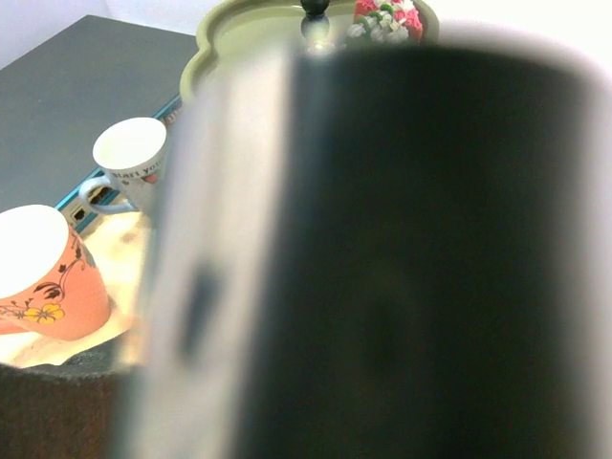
I'd like the distance from the camera to point (581, 30). In centimetres, please. Reply in plain English.
Around 43.2 cm.
What distance separates point (29, 221) from the camera (centimetres)? Reply in plain English.
Depth: 30.9 cm.
Quick one: depth of point (89, 234) (centimetres)? Reply in plain English.
It's 43.0 cm away.
Point (124, 170) is how far from the camera (centimetres)? Reply in plain English.
Roughly 36.2 cm.
Report the depth value at point (135, 214). In centimetres, please. Reply in plain English.
44.2 cm from the camera.
Point (10, 30) and point (604, 28): which is further from the camera? Reply in plain English.
It would be point (10, 30).
